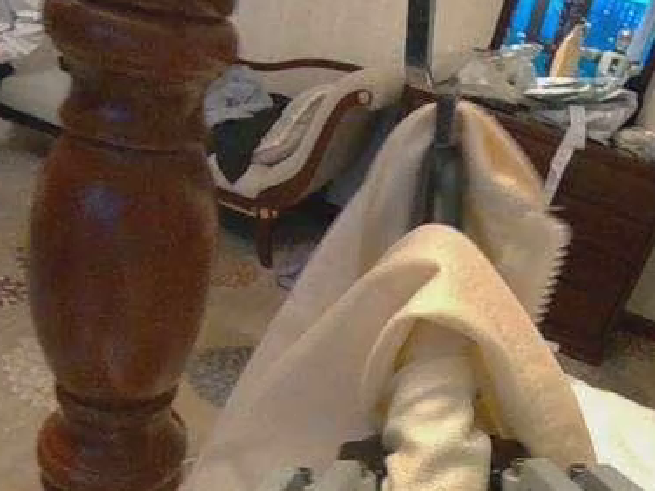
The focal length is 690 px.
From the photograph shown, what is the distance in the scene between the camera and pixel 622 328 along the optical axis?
3.324m

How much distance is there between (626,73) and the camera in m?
2.930

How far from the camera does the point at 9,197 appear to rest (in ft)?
9.948

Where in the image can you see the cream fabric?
(436,413)

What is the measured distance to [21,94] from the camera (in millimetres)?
3157

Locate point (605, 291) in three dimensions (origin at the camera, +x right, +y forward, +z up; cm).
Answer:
(118.2, 281.2, -19.5)

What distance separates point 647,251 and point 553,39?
40.55 inches

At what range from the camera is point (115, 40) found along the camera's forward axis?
257 millimetres

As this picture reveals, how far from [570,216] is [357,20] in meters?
1.399

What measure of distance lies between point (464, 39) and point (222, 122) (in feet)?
3.797

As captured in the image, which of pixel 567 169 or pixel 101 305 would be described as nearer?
pixel 101 305

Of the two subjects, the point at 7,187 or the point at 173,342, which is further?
the point at 7,187

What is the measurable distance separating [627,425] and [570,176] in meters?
1.545

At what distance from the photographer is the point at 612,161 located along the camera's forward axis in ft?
8.661

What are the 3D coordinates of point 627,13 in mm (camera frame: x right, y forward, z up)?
(1282, 2881, 992)

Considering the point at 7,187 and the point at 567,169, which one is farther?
the point at 7,187

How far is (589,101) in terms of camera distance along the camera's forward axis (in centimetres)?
269.3

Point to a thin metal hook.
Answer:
(427, 13)

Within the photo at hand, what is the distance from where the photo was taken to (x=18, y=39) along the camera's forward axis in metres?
3.070
